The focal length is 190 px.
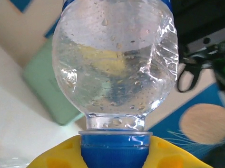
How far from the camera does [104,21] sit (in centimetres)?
7.7

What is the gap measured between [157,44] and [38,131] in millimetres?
568

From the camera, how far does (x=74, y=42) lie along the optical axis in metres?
0.080

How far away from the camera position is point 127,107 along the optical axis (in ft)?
0.258

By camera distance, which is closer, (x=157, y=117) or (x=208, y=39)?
(x=208, y=39)

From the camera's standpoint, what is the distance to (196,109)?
0.625m

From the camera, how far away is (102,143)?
0.075m

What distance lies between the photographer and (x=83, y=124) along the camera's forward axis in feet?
2.460

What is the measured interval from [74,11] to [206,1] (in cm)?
12.5

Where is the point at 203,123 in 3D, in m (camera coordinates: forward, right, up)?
(0.624, 0.303, -0.131)

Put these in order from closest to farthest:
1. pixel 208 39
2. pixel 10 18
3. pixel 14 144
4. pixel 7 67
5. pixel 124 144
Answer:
1. pixel 124 144
2. pixel 208 39
3. pixel 14 144
4. pixel 7 67
5. pixel 10 18

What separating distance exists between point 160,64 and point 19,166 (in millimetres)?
499

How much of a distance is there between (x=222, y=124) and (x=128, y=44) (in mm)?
651

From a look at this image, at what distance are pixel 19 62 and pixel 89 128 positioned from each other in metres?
0.718

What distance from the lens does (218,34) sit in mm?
154

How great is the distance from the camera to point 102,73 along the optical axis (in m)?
0.076

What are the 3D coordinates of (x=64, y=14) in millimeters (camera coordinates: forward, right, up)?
(87, -22, 33)

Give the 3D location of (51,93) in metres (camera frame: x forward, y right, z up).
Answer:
(0.623, -0.201, -0.032)

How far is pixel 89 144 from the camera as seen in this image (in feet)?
0.253

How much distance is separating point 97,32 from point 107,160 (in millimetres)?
51

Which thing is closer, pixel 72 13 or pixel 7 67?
pixel 72 13

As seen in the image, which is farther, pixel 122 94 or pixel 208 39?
pixel 208 39

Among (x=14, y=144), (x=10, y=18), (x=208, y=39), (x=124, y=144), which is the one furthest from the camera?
(x=10, y=18)
